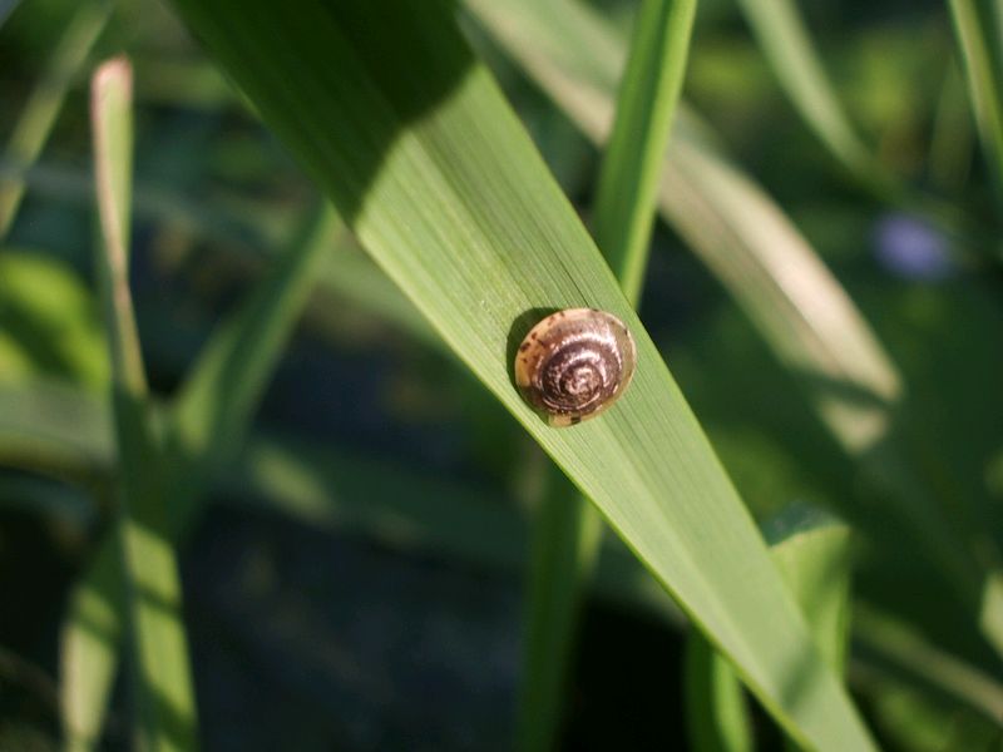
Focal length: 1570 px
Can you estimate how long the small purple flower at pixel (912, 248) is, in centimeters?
Around 1.6 centimeters long.
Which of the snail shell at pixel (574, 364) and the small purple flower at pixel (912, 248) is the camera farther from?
The small purple flower is further away.
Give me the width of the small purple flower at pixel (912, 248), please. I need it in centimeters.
About 1.1 centimeters, judging by the image.
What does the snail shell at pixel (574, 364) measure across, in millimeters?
Maybe 10 millimeters.
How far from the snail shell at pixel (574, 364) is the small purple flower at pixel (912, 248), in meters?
That's roughly 0.176 meters.
